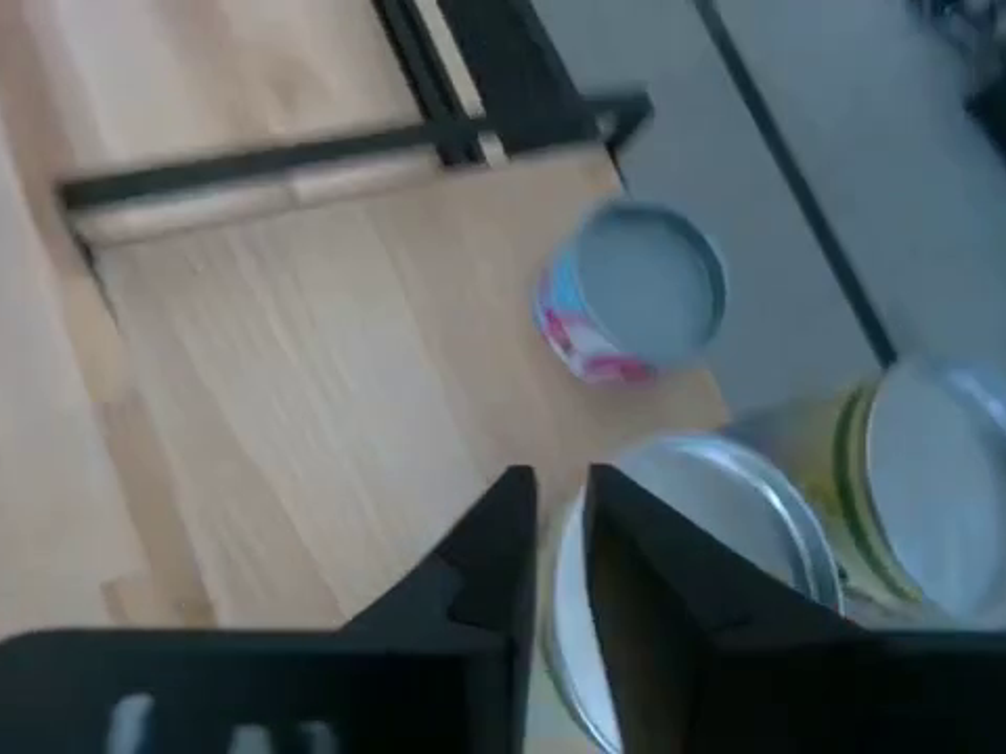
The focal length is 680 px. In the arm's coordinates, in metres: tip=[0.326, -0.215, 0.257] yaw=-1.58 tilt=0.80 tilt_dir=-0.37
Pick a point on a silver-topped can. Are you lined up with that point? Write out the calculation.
Silver-topped can: at (730, 503)
Going straight down, the gripper lands at: (337, 600)
Error right in the picture ≈ 0.041 m
Error up in the picture ≈ 0.004 m
Picture right, in the arm's axes = (cos(yaw), sin(yaw)) = (cos(-1.58), sin(-1.58)) = (-0.009, -1.000)
Picture up, in the arm's axes = (-sin(yaw), cos(yaw)) = (1.000, -0.009)
Move = error right · picture right + error up · picture up = 0.041 · (-0.009, -1.000) + 0.004 · (1.000, -0.009) = (0.004, -0.041) m
Target = tip + move = (0.326, -0.215) + (0.004, -0.041) = (0.330, -0.256) m
Length of the move = √(0.004² + (-0.041)²) = 0.041 m
Lined up (within 0.02 m)? 0.041 ≥ 0.02, so no
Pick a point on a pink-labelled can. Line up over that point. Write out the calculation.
Pink-labelled can: at (631, 298)
Going straight down, the gripper lands at: (337, 600)
Error right in the picture ≈ 0.063 m
Error up in the picture ≈ 0.087 m
Picture right, in the arm's axes = (cos(yaw), sin(yaw)) = (cos(-1.58), sin(-1.58)) = (-0.009, -1.000)
Picture up, in the arm's axes = (-sin(yaw), cos(yaw)) = (1.000, -0.009)
Move = error right · picture right + error up · picture up = 0.063 · (-0.009, -1.000) + 0.087 · (1.000, -0.009) = (0.086, -0.064) m
Target = tip + move = (0.326, -0.215) + (0.086, -0.064) = (0.412, -0.279) m
Length of the move = √(0.086² + (-0.064)²) = 0.107 m
Already lined up (within 0.02 m)? 0.107 ≥ 0.02, so no
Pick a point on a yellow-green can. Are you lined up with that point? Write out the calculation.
Yellow-green can: at (950, 486)
Going straight down, the gripper lands at: (337, 600)
Error right in the picture ≈ 0.116 m
Error up in the picture ≈ 0.015 m
Picture right, in the arm's axes = (cos(yaw), sin(yaw)) = (cos(-1.58), sin(-1.58)) = (-0.009, -1.000)
Picture up, in the arm's axes = (-sin(yaw), cos(yaw)) = (1.000, -0.009)
Move = error right · picture right + error up · picture up = 0.116 · (-0.009, -1.000) + 0.015 · (1.000, -0.009) = (0.014, -0.116) m
Target = tip + move = (0.326, -0.215) + (0.014, -0.116) = (0.340, -0.331) m
Length of the move = √(0.014² + (-0.116)²) = 0.117 m
Lined up (within 0.02 m)? 0.117 ≥ 0.02, so no
